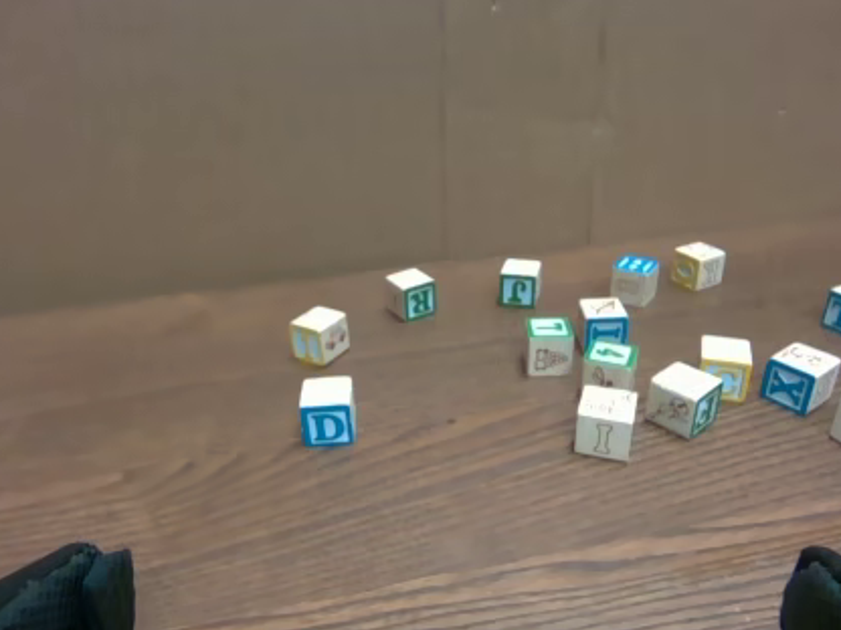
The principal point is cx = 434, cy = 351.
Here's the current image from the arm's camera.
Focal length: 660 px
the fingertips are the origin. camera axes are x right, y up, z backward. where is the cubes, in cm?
[9.7, -0.7, -26.8]
